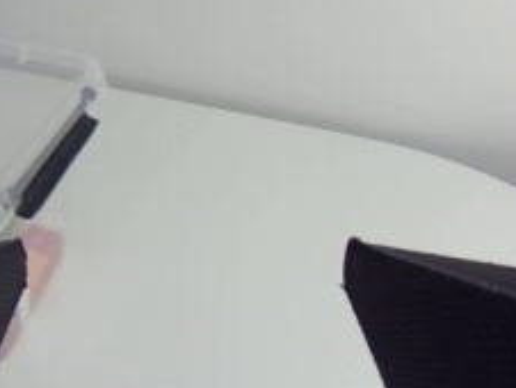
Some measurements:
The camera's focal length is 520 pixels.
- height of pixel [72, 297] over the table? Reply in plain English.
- Its height is 0 millimetres.
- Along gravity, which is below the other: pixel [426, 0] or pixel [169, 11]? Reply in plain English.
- Pixel [169, 11] is lower.
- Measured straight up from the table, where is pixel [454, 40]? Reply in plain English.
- It's 157 millimetres up.
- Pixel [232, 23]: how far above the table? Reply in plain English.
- It's 115 millimetres up.
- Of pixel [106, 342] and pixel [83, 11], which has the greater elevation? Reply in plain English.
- It's pixel [83, 11].
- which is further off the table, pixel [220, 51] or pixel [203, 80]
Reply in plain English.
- Pixel [220, 51] is higher.
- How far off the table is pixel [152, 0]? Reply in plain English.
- Its height is 126 millimetres.
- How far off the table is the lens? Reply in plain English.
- The camera is at 341 millimetres.
